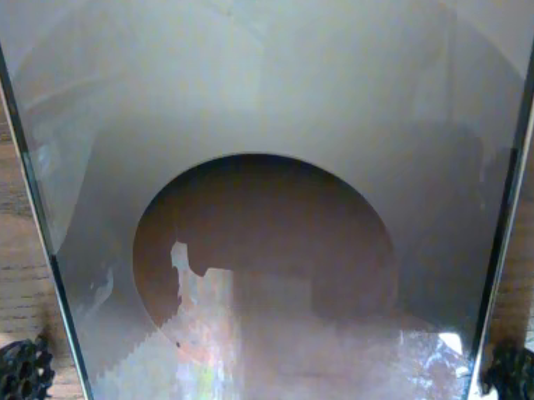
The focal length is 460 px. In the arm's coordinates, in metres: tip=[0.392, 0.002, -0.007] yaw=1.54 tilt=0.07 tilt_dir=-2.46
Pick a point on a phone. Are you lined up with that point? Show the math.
Phone: at (266, 168)
Going straight down, the gripper lands at: (277, 371)
Error right in the image ≈ -0.002 m
Error up in the image ≈ 0.046 m
Image right, in the arm's axes = (cos(yaw), sin(yaw)) = (cos(1.54), sin(1.54)) = (0.031, 1.000)
Image up, in the arm's axes = (-sin(yaw), cos(yaw)) = (-1.000, 0.031)
Move = error right × image right + error up × image up = -0.002 × (0.031, 1.000) + 0.046 × (-1.000, 0.031) = (-0.046, -0.001) m
New position = tip + move = (0.392, 0.002) + (-0.046, -0.001) = (0.346, 0.001) m
Length of the move = √((-0.046)² + (-0.001)²) = 0.046 m
Lined up (within 0.02 m)? 0.046 ≥ 0.02, so no
